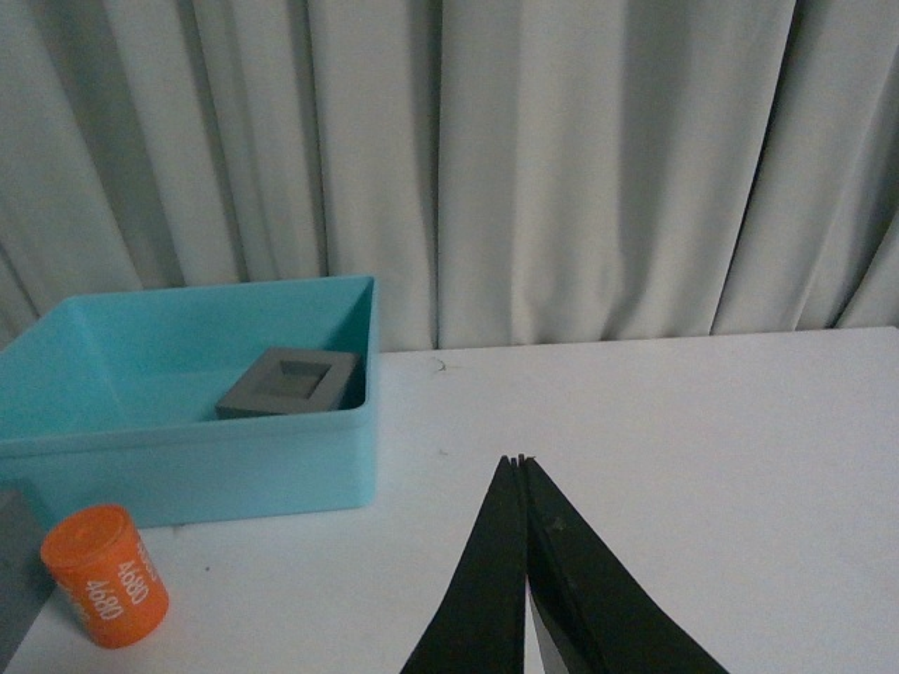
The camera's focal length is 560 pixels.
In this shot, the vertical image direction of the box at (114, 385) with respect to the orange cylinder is up.
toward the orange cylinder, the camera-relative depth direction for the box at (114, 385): closer
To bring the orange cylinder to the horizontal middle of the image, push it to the right.
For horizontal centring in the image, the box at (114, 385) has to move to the right.
